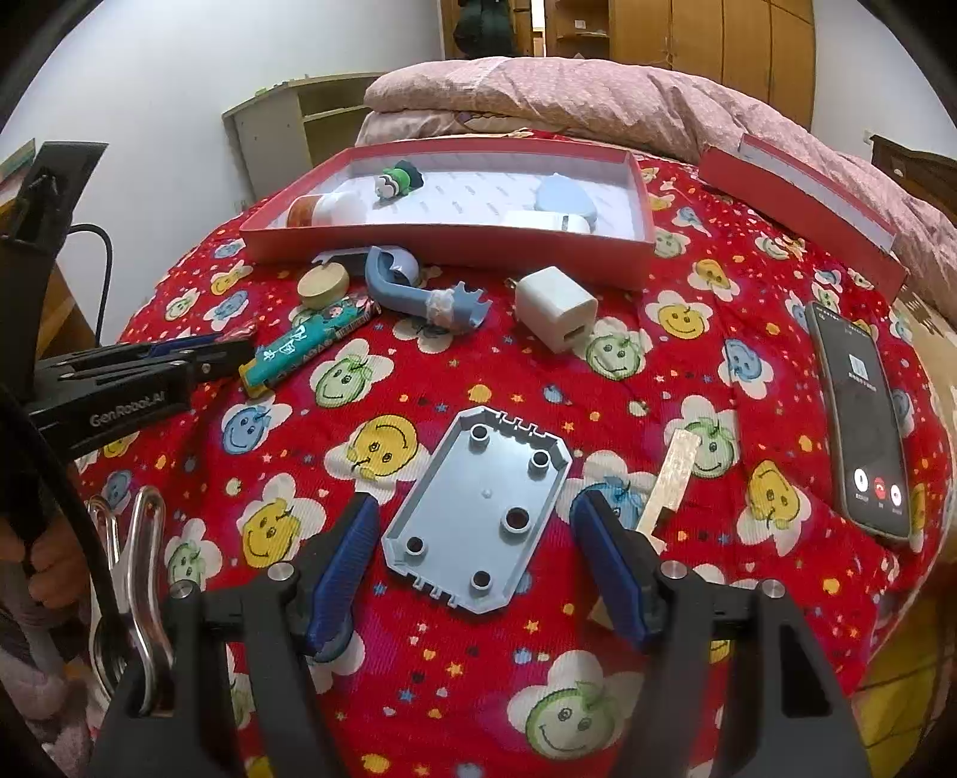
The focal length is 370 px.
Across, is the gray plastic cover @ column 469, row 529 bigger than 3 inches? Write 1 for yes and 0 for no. 0
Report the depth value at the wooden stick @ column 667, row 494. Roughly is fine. 4 inches
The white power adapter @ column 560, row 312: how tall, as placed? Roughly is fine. 1 inch
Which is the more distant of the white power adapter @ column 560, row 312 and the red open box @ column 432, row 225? the red open box
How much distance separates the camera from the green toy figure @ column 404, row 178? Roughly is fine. 10 inches
